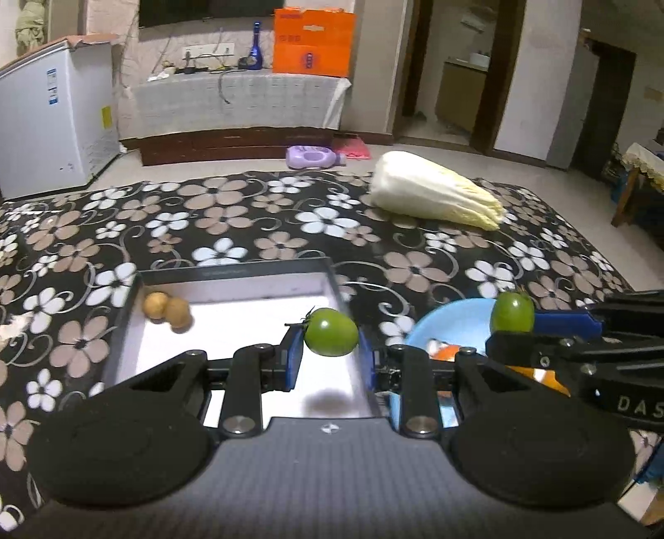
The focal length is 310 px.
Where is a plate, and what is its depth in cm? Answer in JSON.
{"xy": [452, 321], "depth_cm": 24.7}
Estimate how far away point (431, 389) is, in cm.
7.5
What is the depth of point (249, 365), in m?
0.09
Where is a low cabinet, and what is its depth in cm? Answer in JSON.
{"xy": [241, 104], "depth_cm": 144.0}
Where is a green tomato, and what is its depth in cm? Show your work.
Location: (331, 337)
Opposite edges: (331, 308), (331, 357)
Apparent span = 357 − 308 = 49 px
True span ≈ 2.6 cm
Depth = focal length × true span ÷ apparent span = 310 × 2.6 ÷ 49 = 16.4 cm
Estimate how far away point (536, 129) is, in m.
2.26
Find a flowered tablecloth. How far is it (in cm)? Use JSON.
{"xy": [249, 216], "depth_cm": 38.7}
